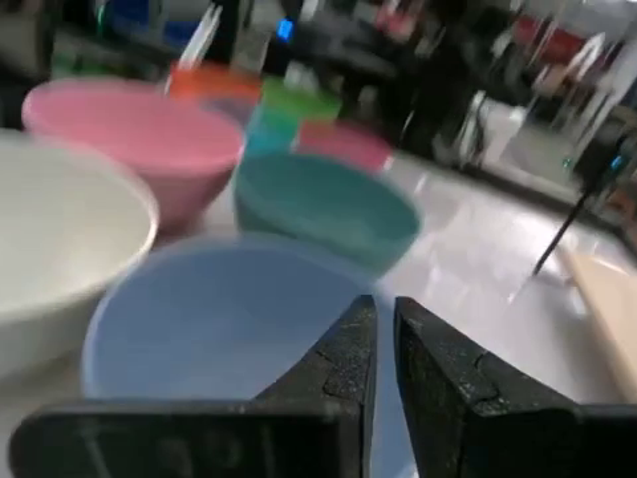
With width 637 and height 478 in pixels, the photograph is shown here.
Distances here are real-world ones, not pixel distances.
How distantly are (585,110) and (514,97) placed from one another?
2669mm

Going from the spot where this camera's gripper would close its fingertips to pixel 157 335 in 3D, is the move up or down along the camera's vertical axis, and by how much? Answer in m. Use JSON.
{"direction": "down", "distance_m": 0.026}

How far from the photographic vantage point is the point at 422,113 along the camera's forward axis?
67.2 cm

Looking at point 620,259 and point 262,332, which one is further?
point 620,259

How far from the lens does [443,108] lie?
65.9cm

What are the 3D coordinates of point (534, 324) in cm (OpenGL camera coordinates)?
(20.5, -8.1, -39.5)

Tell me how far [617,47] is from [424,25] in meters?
2.82

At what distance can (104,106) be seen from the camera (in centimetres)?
36.2

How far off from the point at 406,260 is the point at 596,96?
288.5 cm

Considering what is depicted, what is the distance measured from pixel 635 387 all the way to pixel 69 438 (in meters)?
0.35

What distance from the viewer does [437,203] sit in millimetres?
587

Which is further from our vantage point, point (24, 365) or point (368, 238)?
point (368, 238)

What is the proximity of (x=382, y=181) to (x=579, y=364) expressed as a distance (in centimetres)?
23.6

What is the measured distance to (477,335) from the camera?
349 mm

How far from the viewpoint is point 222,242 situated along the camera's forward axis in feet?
0.75

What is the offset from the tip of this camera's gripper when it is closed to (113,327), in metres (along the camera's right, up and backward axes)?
(-0.099, -0.016, -0.068)

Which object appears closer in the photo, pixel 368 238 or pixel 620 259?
pixel 368 238

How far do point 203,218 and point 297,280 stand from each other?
6.10 inches

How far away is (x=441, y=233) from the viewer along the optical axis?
1.660ft

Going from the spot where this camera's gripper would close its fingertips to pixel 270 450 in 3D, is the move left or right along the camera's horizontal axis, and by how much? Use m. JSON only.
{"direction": "left", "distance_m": 0.021}

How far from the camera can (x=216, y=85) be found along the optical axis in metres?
0.59

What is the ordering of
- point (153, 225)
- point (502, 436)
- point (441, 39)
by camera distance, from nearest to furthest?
1. point (502, 436)
2. point (153, 225)
3. point (441, 39)

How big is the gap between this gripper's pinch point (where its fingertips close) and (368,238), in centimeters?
26.0

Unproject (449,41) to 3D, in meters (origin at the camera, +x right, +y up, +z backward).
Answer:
(0.152, 0.229, -0.490)

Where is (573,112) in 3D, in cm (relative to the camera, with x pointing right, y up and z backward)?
(163.7, 81.2, -264.1)

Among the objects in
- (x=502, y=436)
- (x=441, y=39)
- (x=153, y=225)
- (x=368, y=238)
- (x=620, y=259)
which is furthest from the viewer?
(x=620, y=259)

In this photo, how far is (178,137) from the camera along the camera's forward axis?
393mm
